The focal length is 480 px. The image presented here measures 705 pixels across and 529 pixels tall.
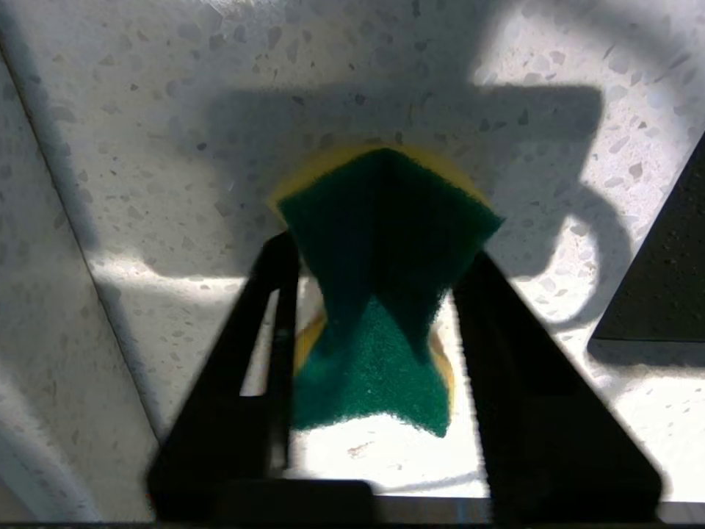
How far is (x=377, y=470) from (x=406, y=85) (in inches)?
6.54

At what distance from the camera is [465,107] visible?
0.11m

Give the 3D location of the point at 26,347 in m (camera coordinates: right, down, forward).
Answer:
(-0.076, 0.019, 0.107)

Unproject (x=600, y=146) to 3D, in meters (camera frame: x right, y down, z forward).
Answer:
(0.057, -0.027, 0.113)

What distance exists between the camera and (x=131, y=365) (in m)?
0.16

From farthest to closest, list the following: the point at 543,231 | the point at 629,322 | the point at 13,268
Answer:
the point at 629,322 > the point at 543,231 > the point at 13,268

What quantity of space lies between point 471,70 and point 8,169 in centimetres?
10.1

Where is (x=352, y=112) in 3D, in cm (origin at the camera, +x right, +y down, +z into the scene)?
(0.0, -3.4, 10.7)

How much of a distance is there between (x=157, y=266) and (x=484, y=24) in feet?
0.34

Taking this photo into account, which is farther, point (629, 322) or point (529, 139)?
point (629, 322)

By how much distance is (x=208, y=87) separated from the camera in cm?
10.3

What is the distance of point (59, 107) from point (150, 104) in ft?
0.07

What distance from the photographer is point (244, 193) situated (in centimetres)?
11.9

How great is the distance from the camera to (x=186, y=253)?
0.13 meters

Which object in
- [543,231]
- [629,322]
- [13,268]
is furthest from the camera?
[629,322]

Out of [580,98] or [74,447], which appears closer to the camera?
[580,98]

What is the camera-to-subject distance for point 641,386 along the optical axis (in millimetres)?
174

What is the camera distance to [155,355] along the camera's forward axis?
160 mm

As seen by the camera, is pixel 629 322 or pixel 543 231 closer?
pixel 543 231

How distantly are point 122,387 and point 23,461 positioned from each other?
4.0 centimetres

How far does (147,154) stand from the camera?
11.2cm

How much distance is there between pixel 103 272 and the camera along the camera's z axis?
136mm
